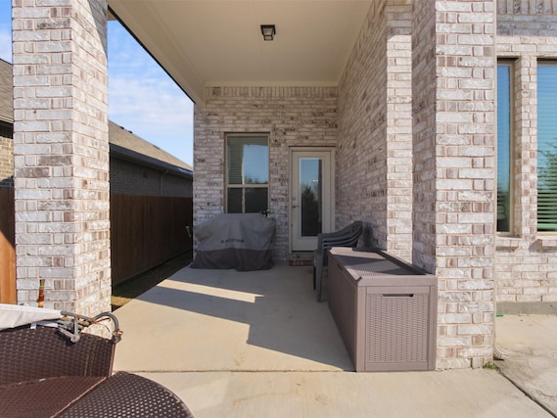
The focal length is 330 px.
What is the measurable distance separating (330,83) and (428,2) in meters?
4.32

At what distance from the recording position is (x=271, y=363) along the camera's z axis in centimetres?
249

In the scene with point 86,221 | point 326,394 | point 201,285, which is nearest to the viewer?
point 326,394

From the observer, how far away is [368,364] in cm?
232

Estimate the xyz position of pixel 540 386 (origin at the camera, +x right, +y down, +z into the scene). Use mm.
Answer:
(1756, 1185, 2134)

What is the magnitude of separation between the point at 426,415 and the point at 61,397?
1.85m

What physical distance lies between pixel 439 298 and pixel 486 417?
75cm

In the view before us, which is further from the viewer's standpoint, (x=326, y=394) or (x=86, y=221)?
(x=86, y=221)

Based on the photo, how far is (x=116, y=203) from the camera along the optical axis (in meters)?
6.10

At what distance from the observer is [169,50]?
5.16m

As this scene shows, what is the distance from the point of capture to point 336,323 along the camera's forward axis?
127 inches

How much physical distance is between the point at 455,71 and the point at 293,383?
8.15 ft

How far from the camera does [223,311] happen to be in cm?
365

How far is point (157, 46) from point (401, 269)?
14.8 ft

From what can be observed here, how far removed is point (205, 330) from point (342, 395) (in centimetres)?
153

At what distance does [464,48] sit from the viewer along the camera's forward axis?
2.33 m

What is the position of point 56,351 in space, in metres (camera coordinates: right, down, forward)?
(-1.02, 0.66, 1.54)

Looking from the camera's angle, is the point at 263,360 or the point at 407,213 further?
the point at 407,213

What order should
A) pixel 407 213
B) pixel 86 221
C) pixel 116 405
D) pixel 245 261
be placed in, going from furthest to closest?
pixel 245 261, pixel 407 213, pixel 86 221, pixel 116 405

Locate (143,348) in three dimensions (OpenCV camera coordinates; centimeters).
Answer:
(-113, 117, 278)

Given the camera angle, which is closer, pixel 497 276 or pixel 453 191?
pixel 453 191

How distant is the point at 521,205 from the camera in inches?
143

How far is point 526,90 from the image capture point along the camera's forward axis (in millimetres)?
3639
